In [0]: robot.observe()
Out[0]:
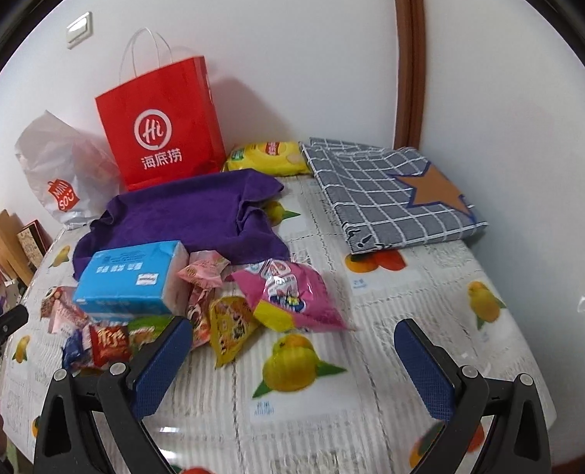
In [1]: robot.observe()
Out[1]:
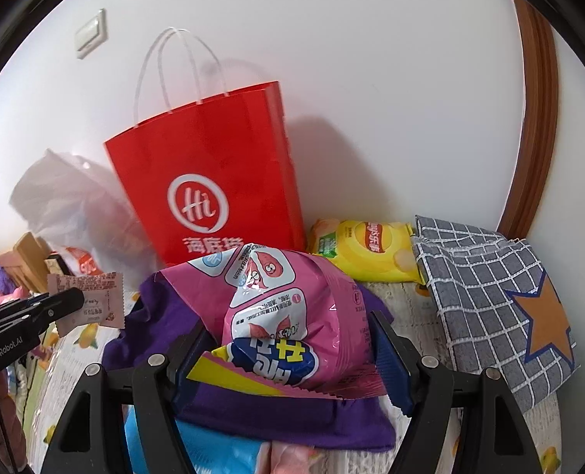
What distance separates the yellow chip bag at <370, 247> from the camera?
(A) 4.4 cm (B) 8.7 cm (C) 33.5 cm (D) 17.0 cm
(C)
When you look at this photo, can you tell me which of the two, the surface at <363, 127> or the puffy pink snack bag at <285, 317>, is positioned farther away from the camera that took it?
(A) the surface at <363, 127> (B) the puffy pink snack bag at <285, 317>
(A)
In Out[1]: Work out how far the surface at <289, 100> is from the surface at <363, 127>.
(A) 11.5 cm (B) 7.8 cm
(A)
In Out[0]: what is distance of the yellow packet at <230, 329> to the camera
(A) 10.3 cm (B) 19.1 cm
(B)
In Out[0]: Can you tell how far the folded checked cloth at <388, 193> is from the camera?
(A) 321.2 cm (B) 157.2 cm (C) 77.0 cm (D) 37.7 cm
(D)
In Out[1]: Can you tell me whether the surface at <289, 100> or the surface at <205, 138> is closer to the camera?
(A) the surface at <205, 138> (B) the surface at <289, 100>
(A)
